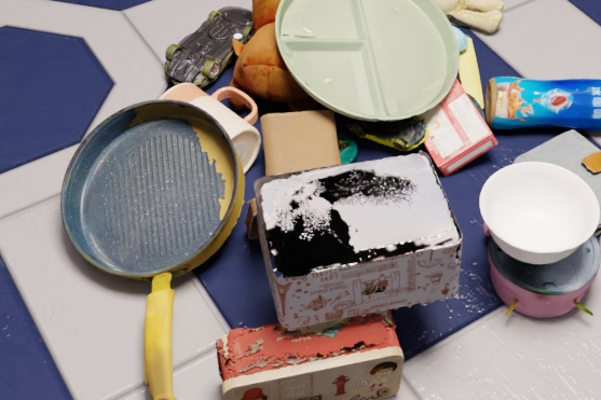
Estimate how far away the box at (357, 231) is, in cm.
97.9
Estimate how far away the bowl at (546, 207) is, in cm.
100.0
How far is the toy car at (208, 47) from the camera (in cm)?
128.4
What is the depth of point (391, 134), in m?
1.174
